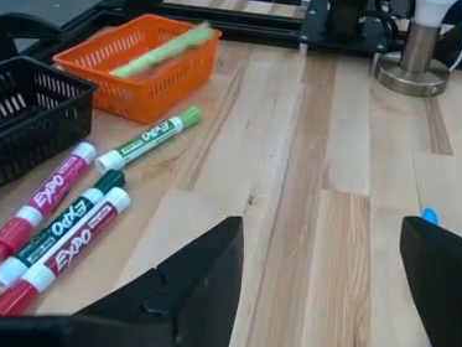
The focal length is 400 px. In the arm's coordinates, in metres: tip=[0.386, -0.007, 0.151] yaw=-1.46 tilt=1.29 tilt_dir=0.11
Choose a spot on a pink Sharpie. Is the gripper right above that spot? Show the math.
Pink Sharpie: pixel (13, 236)
Spot straight below the gripper: below the picture
Gap right in the picture ≈ -0.203 m
Gap up in the picture ≈ 0.119 m
Picture right, in the arm's axes = (cos(yaw), sin(yaw)) = (cos(-1.46), sin(-1.46)) = (0.111, -0.994)
Picture up, in the arm's axes = (-sin(yaw), cos(yaw)) = (0.994, 0.111)
Move = gap right · picture right + gap up · picture up = -0.203 · (0.111, -0.994) + 0.119 · (0.994, 0.111) = (0.096, 0.215) m
New position = tip + move = (0.386, -0.007) + (0.096, 0.215) = (0.482, 0.208) m
Length of the move = √(0.096² + 0.215²) = 0.235 m
Lined up (within 0.02 m)? 0.235 ≥ 0.02, so no
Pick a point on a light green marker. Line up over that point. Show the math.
Light green marker: pixel (126, 153)
Spot straight below the gripper: below the picture
Gap right in the picture ≈ -0.155 m
Gap up in the picture ≈ 0.219 m
Picture right, in the arm's axes = (cos(yaw), sin(yaw)) = (cos(-1.46), sin(-1.46)) = (0.111, -0.994)
Picture up, in the arm's axes = (-sin(yaw), cos(yaw)) = (0.994, 0.111)
Move = gap right · picture right + gap up · picture up = -0.155 · (0.111, -0.994) + 0.219 · (0.994, 0.111) = (0.200, 0.178) m
New position = tip + move = (0.386, -0.007) + (0.200, 0.178) = (0.586, 0.171) m
Length of the move = √(0.200² + 0.178²) = 0.268 m
Lined up before the move (within 0.02 m)? 0.268 ≥ 0.02, so no
